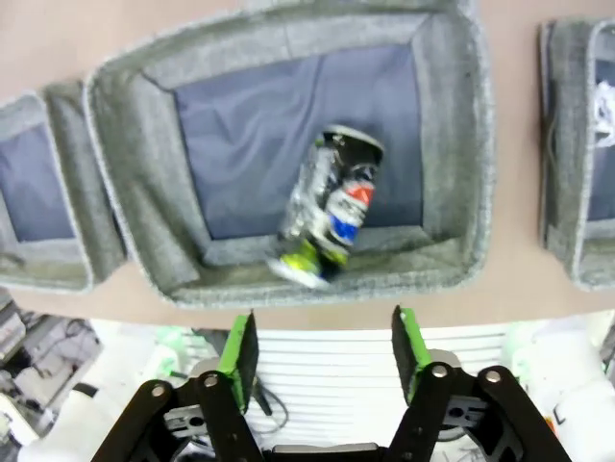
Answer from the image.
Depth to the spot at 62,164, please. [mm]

266 mm

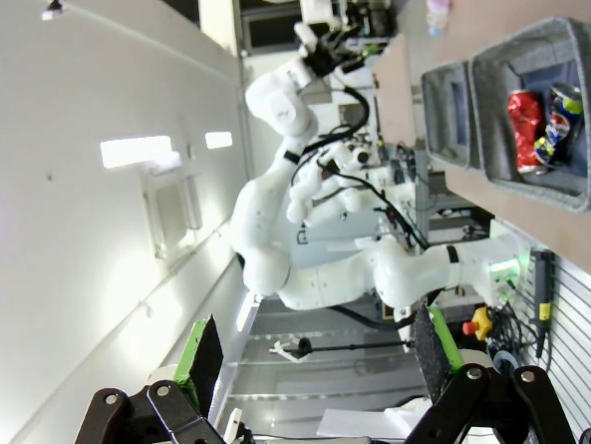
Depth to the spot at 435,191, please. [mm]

1911 mm

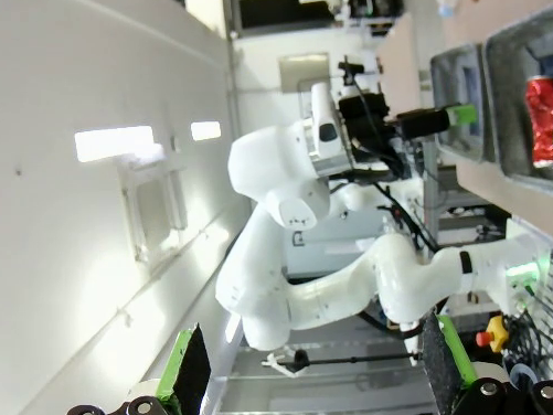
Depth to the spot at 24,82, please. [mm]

1761 mm

